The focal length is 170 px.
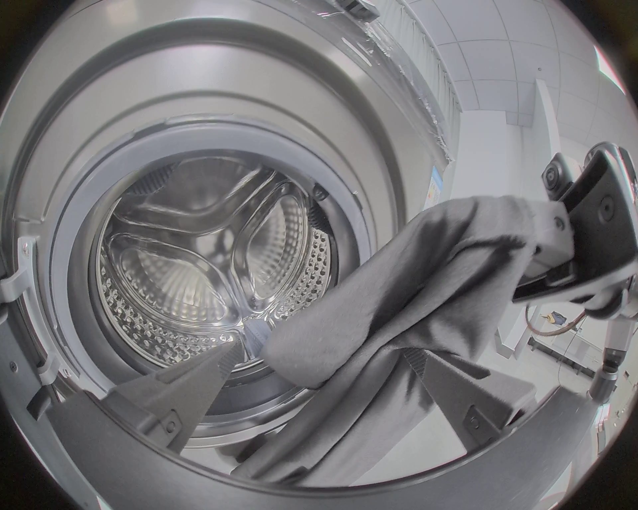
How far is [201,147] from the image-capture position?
0.075m

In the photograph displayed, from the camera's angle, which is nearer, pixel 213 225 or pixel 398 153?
pixel 398 153

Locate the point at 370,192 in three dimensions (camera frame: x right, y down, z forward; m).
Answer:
(0.054, -0.066, 0.171)

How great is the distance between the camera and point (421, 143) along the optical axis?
0.182m

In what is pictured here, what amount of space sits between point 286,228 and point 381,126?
0.366 m

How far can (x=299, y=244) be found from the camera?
484 mm

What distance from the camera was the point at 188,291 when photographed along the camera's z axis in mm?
341

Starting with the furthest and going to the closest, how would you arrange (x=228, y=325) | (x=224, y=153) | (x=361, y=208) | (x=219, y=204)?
(x=228, y=325) > (x=219, y=204) > (x=361, y=208) > (x=224, y=153)

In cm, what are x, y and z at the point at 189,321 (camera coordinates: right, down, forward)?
(-32.0, 16.5, 34.8)

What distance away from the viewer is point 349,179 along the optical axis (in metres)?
0.148

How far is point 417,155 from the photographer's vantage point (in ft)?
0.610

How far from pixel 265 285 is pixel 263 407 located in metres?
0.327

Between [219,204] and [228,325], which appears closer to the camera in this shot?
[219,204]

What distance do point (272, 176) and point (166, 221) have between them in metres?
0.256

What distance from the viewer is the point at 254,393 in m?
0.196

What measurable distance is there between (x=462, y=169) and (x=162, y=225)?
2.893 meters

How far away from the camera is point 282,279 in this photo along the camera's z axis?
48.8cm

